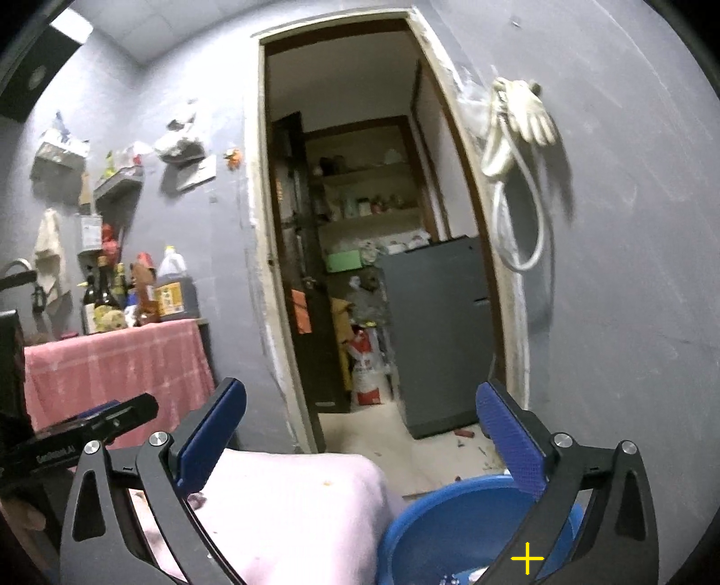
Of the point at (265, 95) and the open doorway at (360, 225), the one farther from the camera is the open doorway at (360, 225).
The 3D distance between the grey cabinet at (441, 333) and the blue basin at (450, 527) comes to 33.3 inches.
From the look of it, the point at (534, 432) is 2.7 inches from the camera.
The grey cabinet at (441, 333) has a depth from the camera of 43.6 inches.
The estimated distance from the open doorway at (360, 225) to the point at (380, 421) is 53.9 inches.
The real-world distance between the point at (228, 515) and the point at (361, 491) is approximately 6.7 inches.
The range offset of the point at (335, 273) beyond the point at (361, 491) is 61.8 inches.
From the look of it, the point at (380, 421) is 56.1 inches from the camera.
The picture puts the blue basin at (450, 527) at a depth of 12.5 inches.
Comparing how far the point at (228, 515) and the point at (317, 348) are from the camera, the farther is the point at (317, 348).
